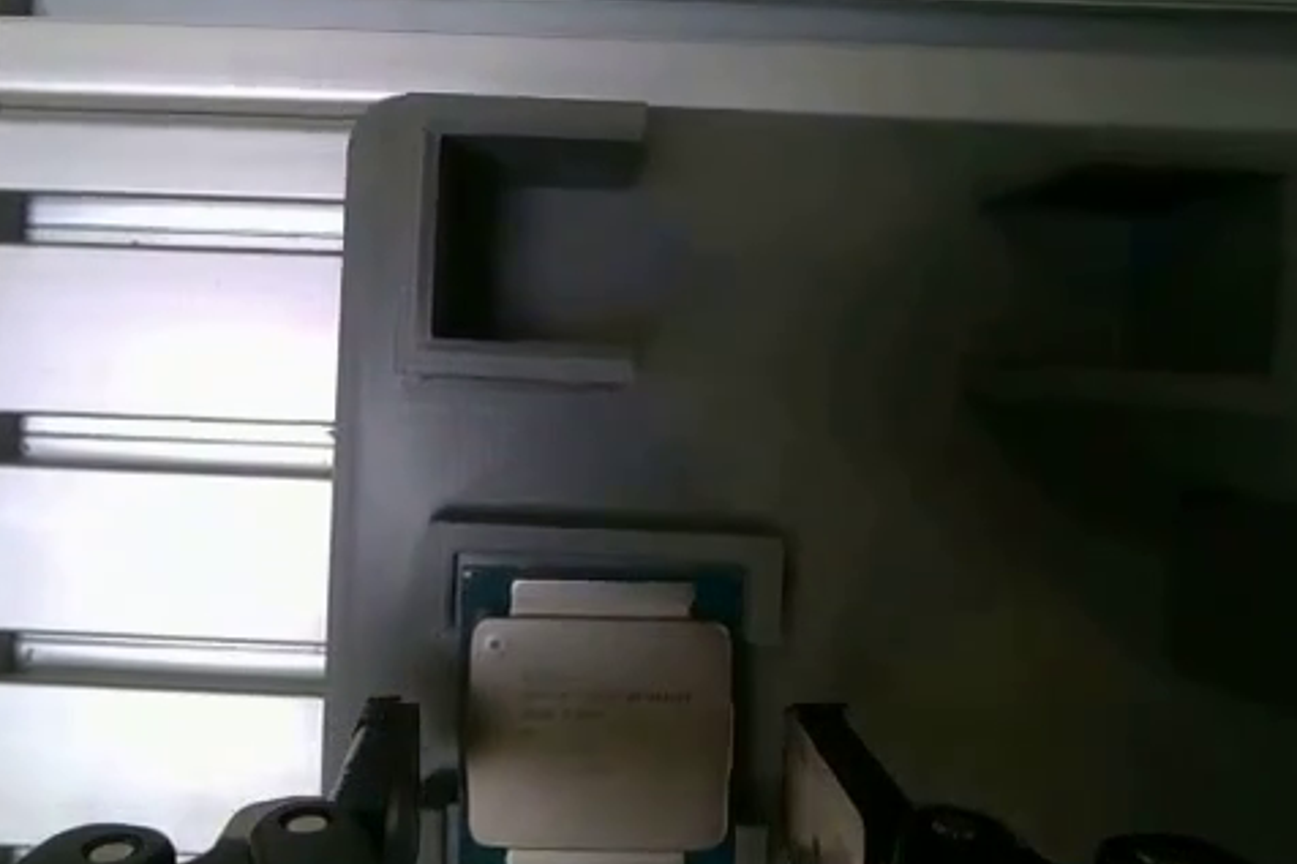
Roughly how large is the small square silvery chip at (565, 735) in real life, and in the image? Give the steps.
True size: about 4.3 cm
Opposite edges: (464, 735), (731, 735)
Size in the image = 731 - 464 = 267 px
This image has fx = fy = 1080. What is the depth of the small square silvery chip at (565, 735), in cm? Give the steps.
Distance = focal length * true size / size in the image = 1080 * 4.3 / 267 = 17.4 cm
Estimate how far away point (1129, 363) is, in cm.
18.4
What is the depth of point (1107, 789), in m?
0.19
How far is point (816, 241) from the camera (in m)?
0.18
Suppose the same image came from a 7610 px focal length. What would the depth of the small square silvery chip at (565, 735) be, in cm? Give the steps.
Distance = focal length * true size / size in the image = 7610 * 4.3 / 267 = 122.6 cm
